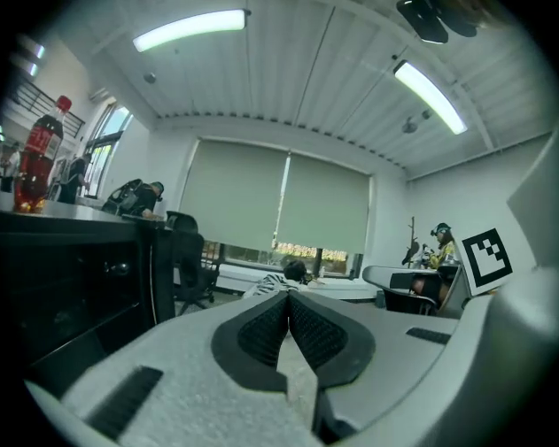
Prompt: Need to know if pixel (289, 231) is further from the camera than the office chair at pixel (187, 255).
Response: Yep.

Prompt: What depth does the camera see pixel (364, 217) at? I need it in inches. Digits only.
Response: 91.4

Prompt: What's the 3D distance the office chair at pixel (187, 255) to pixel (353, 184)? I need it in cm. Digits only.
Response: 275.3

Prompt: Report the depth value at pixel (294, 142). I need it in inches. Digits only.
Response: 82.0

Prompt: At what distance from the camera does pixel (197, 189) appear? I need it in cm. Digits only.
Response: 207.2

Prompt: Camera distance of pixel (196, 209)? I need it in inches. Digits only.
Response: 81.2

